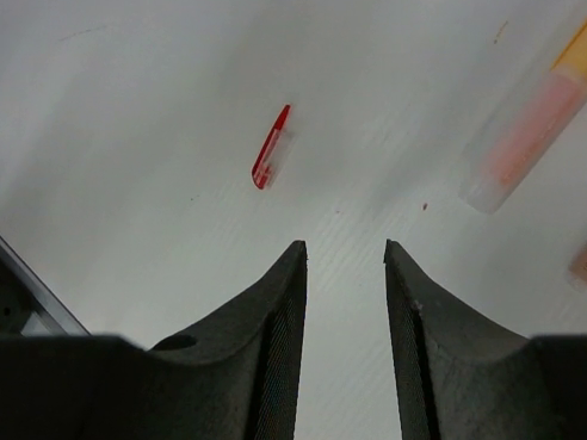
Using column numbers that increase to the right, is the column of the small red pen cap located at (270, 147) the smaller number compared with the orange-capped pen located at (556, 98)? -> yes
To shift a zoomed-in viewing window from the small red pen cap located at (270, 147) over to the orange-capped pen located at (556, 98), would the window move left or right? -> right
